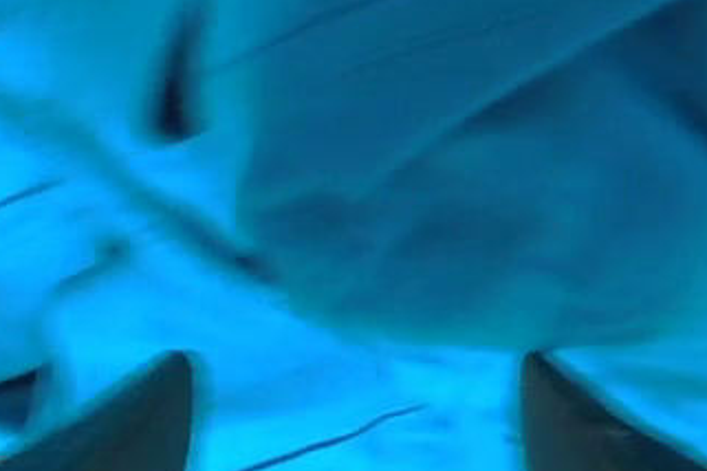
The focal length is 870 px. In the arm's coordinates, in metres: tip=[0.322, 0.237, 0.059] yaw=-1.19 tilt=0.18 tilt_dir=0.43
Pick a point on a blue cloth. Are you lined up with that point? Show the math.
Blue cloth: at (608, 73)
Where the gripper would land: (359, 216)
Gap right in the picture ≈ 0.039 m
Gap up in the picture ≈ 0.048 m
Picture right, in the arm's axes = (cos(yaw), sin(yaw)) = (cos(-1.19), sin(-1.19)) = (0.372, -0.928)
Picture up, in the arm's axes = (-sin(yaw), cos(yaw)) = (0.928, 0.372)
Move = gap right · picture right + gap up · picture up = 0.039 · (0.372, -0.928) + 0.048 · (0.928, 0.372) = (0.059, -0.018) m
Target = tip + move = (0.322, 0.237) + (0.059, -0.018) = (0.381, 0.219) m
Distance to move = √(0.059² + (-0.018)²) = 0.062 m
Lined up (within 0.02 m)? 0.062 ≥ 0.02, so no
